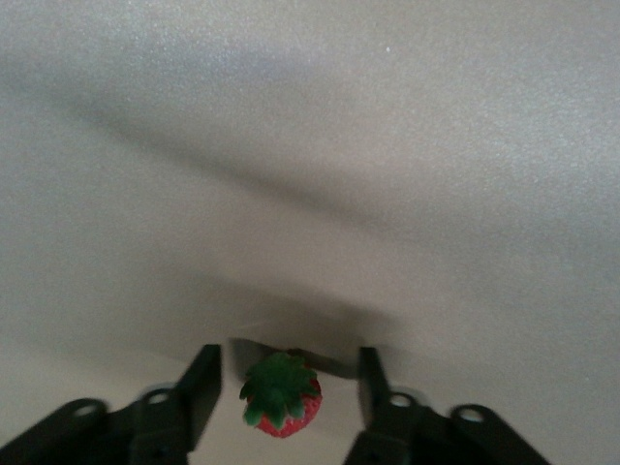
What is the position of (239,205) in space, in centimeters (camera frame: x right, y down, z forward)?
(-2.7, -1.2, 14.0)

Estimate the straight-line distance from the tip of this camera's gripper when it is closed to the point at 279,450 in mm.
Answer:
40

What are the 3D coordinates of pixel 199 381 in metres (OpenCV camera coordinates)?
(-0.039, 0.050, 0.129)

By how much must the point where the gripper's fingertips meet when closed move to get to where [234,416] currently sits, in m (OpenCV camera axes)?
(-0.025, 0.020, 0.007)

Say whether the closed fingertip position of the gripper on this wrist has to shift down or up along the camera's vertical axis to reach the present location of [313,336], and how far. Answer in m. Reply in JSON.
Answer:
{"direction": "up", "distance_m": 0.021}

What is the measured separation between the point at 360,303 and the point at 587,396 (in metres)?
0.099

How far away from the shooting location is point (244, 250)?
14.6 cm

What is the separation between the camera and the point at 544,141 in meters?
0.123

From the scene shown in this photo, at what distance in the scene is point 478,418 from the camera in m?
0.103

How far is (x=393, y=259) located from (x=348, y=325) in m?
0.033

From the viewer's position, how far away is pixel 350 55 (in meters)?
0.121

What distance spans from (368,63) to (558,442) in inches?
6.72

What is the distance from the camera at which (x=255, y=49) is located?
0.123m

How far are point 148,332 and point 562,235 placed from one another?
0.550 feet

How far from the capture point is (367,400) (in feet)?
0.432

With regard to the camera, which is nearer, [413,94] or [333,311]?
[413,94]

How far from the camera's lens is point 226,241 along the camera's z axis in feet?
0.477

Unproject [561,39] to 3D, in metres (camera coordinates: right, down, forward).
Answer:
(0.076, -0.060, 0.113)

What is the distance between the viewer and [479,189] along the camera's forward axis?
0.425 feet

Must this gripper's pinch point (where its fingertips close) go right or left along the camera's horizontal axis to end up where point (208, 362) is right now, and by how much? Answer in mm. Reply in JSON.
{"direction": "left", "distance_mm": 29}

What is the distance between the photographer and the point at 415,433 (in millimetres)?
101

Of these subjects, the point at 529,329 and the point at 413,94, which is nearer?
the point at 413,94

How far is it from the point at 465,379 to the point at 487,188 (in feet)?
0.258

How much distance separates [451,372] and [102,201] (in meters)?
0.156

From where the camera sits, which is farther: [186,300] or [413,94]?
[186,300]
